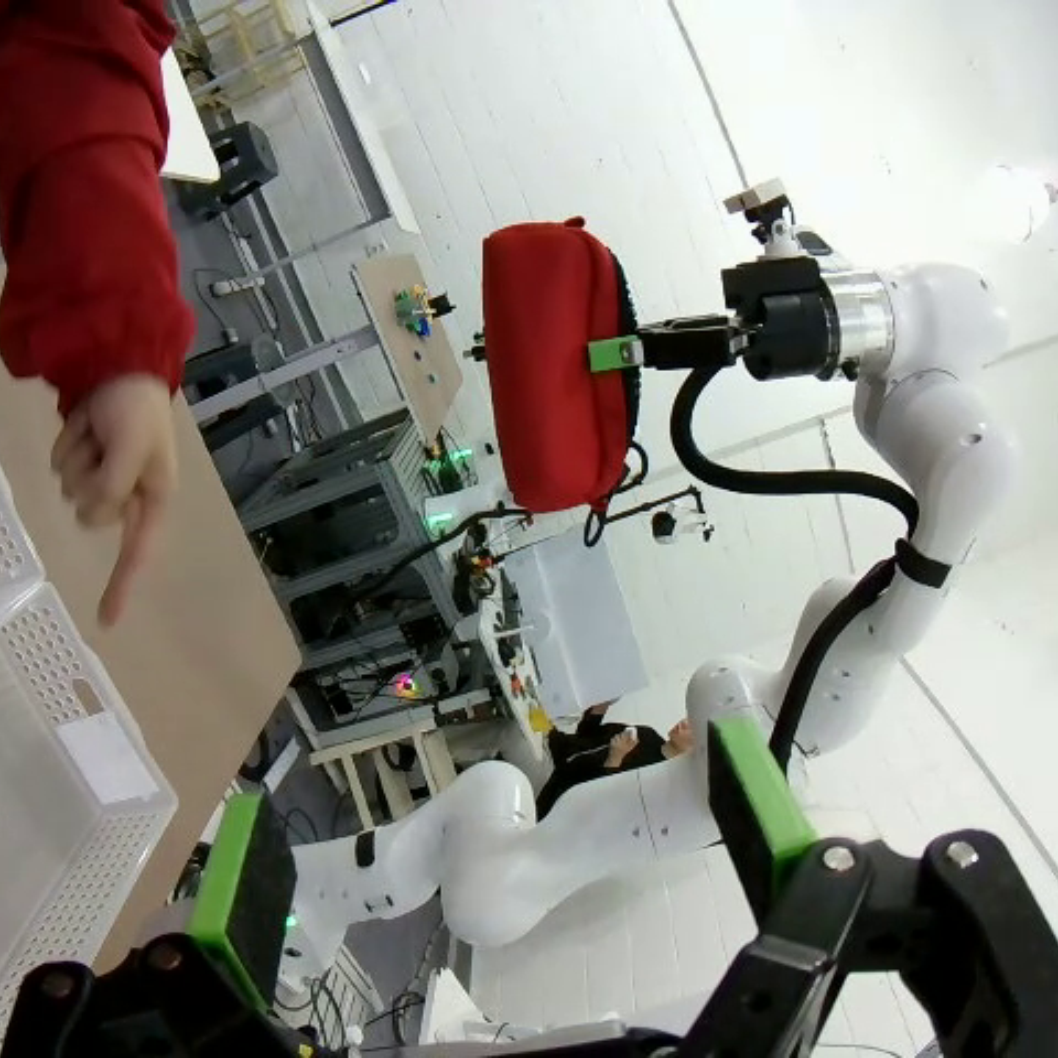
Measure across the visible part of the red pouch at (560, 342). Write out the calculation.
Physical size: about 20.6 cm
Edges: (548, 223), (577, 506)
Size in the image = sqrt((577 - 548)^2 + (506 - 223)^2) = 284 px
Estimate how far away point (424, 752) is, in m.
2.87
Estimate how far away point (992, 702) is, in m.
3.00
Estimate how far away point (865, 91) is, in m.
3.18
